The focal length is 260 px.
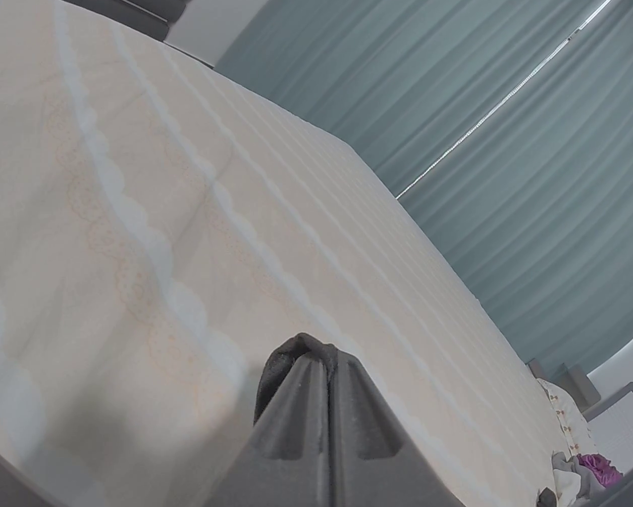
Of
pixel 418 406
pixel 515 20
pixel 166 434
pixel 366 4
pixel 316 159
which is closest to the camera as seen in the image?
pixel 166 434

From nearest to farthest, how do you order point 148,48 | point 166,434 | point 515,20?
1. point 166,434
2. point 148,48
3. point 515,20

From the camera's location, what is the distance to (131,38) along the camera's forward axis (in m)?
0.22

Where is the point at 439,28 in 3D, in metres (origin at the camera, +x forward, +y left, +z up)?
(1.047, -0.682, 1.242)

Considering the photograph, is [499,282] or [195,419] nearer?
[195,419]

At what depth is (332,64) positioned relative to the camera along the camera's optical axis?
134.0 cm

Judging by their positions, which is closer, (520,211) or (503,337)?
(503,337)

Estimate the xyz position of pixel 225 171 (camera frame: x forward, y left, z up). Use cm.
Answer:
(21.3, 7.9, 6.9)

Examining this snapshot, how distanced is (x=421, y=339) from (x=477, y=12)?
1.74m

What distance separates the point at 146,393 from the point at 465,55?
1.70 m

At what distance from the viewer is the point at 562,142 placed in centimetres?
94.5

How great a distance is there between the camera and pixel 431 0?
1008 mm

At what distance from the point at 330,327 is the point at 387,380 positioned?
64 millimetres

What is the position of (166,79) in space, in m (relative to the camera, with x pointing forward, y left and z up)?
(0.233, 0.173, 0.191)

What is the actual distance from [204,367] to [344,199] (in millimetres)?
374

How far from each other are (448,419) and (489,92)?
150.9cm

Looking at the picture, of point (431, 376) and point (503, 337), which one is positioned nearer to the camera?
point (431, 376)

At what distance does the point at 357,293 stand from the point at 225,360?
0.16 m

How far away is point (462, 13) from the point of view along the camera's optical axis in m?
0.97

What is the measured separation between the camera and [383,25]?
116.2cm

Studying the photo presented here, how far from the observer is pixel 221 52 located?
159.3 centimetres

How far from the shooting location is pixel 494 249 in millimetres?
1228

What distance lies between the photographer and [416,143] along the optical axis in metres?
1.27
